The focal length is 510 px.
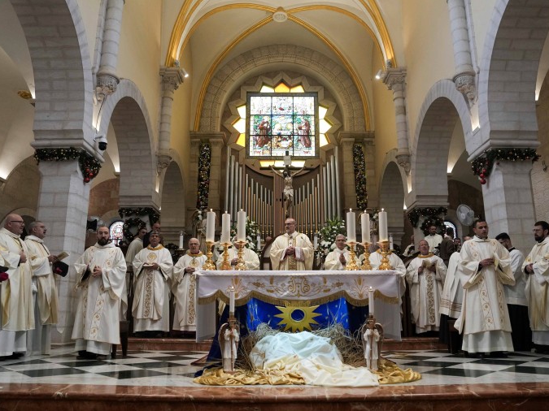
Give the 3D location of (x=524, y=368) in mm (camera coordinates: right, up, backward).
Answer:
(2393, -1563, -4799)

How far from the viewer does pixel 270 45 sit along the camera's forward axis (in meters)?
18.0

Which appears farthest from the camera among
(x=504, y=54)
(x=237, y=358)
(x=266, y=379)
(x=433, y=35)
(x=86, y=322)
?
(x=433, y=35)

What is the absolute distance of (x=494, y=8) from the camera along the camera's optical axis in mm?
7924

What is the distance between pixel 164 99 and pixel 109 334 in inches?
332

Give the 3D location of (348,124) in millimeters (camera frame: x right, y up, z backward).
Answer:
(2524, 2758, -17218)

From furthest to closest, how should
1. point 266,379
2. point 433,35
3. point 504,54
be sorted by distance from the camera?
1. point 433,35
2. point 504,54
3. point 266,379

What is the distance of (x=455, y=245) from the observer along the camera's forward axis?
9646mm

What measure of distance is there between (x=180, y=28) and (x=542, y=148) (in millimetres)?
9554

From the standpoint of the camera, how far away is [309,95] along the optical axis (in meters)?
18.1

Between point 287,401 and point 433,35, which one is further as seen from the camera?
point 433,35

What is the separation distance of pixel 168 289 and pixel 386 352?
387cm

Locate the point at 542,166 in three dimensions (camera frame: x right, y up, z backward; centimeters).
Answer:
(642, 95, -1200)

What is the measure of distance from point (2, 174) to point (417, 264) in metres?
11.7

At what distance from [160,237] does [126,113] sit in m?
3.97

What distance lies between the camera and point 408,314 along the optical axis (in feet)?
29.4

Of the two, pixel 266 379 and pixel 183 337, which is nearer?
pixel 266 379

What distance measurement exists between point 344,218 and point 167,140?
6.28 meters

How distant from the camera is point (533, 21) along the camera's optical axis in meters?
7.73

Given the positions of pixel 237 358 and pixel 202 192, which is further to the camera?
pixel 202 192

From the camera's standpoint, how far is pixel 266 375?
4.16 m

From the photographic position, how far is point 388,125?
49.0 ft

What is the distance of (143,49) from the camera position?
11.8 metres
